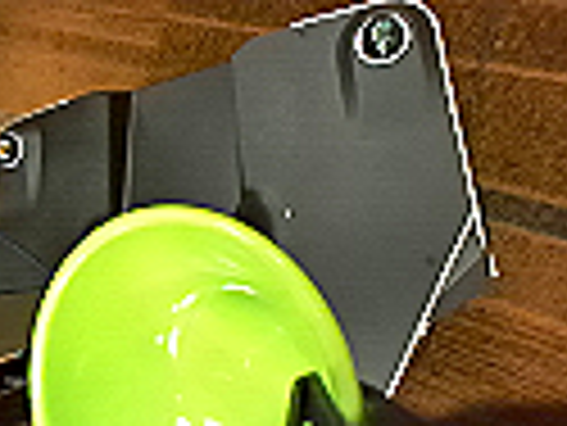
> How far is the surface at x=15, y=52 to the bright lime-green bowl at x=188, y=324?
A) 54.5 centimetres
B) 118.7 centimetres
B
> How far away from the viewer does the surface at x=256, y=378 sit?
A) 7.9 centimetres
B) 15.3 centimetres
B
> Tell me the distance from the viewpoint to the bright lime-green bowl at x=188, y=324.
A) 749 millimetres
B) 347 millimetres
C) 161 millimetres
C
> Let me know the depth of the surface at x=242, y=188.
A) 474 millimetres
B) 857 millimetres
A
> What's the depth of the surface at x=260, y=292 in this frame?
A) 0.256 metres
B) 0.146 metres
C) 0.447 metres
B
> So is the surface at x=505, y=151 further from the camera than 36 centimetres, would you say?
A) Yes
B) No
A
